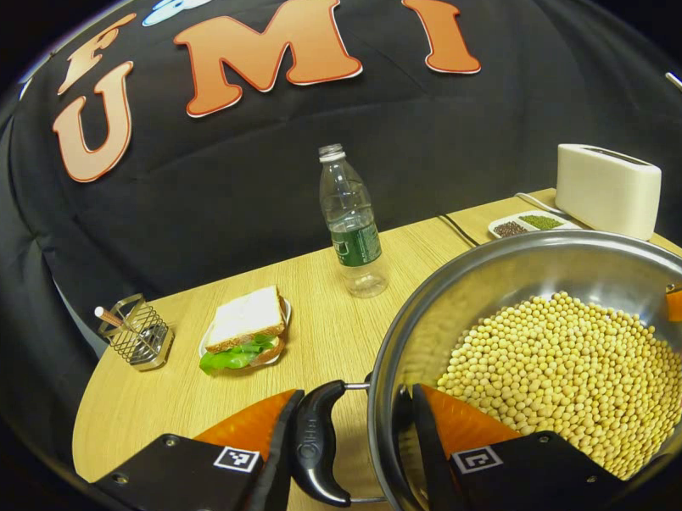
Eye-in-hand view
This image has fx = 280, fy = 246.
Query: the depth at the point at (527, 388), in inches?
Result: 4.9 in.
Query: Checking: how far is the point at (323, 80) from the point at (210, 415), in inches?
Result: I'd say 25.9 in.
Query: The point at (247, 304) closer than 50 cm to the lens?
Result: yes
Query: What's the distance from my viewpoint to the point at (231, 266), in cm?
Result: It's about 62.6 cm away.
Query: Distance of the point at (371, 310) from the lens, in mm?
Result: Approximately 351 mm.
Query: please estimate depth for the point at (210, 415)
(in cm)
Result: Its depth is about 23.6 cm.
